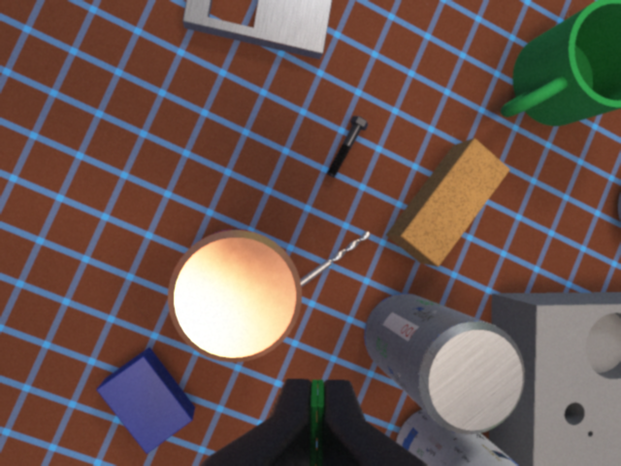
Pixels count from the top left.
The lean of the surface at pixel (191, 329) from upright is 89 deg.
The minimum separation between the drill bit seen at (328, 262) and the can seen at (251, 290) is 1 cm.
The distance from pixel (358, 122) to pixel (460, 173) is 9 cm.
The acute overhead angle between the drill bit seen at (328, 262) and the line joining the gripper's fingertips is 36 deg.
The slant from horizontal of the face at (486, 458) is 90 deg.
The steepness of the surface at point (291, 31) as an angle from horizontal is 0 deg.
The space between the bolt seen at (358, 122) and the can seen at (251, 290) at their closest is 7 cm.
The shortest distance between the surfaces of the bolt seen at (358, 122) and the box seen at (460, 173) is 6 cm.
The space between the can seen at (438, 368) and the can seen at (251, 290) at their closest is 7 cm.
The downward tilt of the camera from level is 80 deg.
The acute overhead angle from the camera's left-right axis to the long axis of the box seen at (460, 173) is 52 deg.
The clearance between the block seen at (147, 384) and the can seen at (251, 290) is 5 cm.
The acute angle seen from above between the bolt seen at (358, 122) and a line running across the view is 61 deg.
